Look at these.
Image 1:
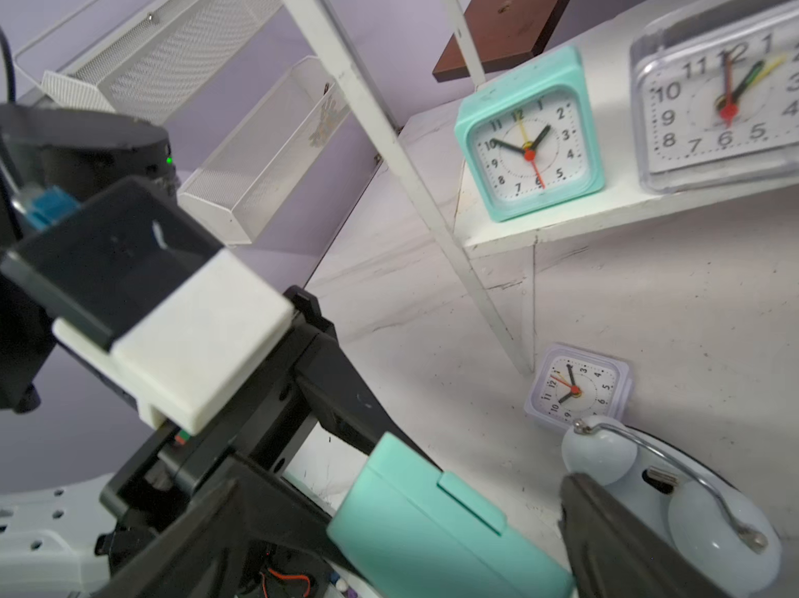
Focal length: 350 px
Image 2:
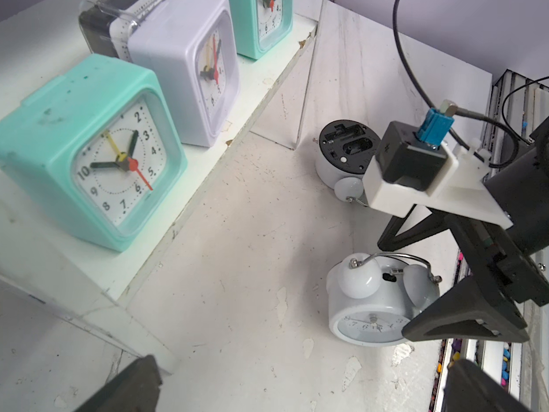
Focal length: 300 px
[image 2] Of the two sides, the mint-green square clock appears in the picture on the left.
